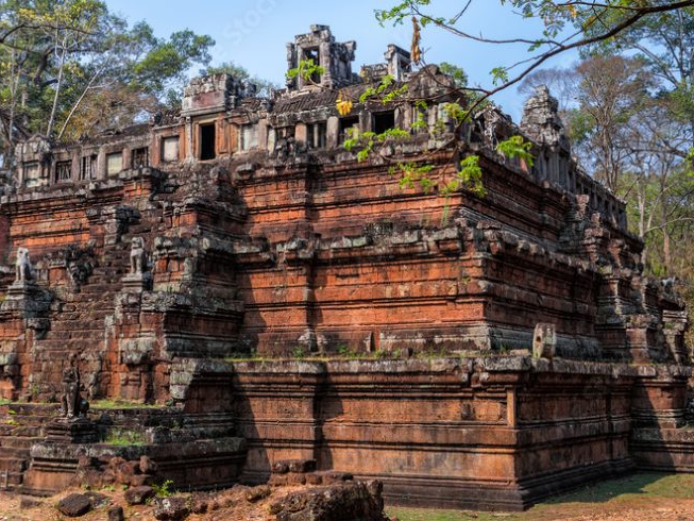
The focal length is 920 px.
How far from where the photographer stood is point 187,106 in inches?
939

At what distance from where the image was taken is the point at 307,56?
26501mm

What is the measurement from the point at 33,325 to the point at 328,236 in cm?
657

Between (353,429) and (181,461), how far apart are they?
124 inches

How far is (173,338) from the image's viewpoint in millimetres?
17020

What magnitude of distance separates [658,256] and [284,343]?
37.7m

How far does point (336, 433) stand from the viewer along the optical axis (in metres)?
16.7

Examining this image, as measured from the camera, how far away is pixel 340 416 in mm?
16689

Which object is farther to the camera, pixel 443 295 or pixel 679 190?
pixel 679 190

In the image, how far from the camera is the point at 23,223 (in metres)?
24.4

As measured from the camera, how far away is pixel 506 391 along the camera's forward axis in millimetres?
15471

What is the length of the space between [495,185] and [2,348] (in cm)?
1150

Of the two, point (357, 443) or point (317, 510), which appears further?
point (357, 443)

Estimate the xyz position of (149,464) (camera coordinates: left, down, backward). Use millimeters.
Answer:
(2959, 3051, -13655)

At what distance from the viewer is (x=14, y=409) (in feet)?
54.8

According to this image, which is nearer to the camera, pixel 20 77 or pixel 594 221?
pixel 594 221

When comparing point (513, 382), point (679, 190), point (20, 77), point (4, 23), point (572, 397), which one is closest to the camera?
point (4, 23)

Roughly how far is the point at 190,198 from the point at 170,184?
110 inches

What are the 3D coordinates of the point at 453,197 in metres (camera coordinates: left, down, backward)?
(-2.20, -1.32, -19.40)

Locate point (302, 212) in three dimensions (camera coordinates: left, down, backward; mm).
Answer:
(997, -1079, -20559)

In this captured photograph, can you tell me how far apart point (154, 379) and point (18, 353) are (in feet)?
13.1

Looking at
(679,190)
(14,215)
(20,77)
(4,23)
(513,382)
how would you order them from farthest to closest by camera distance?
(679,190) → (20,77) → (14,215) → (513,382) → (4,23)

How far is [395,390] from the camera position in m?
16.2
